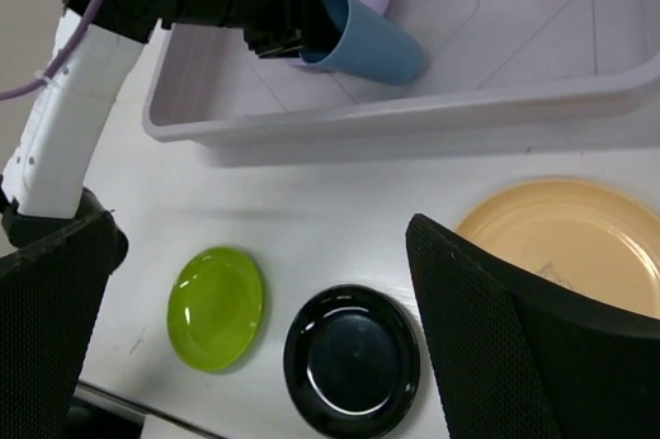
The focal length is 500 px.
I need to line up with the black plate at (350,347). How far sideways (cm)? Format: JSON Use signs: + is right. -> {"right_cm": 7.9}
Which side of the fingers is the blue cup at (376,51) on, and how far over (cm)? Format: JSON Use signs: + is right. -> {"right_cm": 10.9}
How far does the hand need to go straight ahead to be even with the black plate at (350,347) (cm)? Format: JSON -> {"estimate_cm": 10.2}
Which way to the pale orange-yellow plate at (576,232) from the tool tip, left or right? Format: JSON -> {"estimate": "right"}
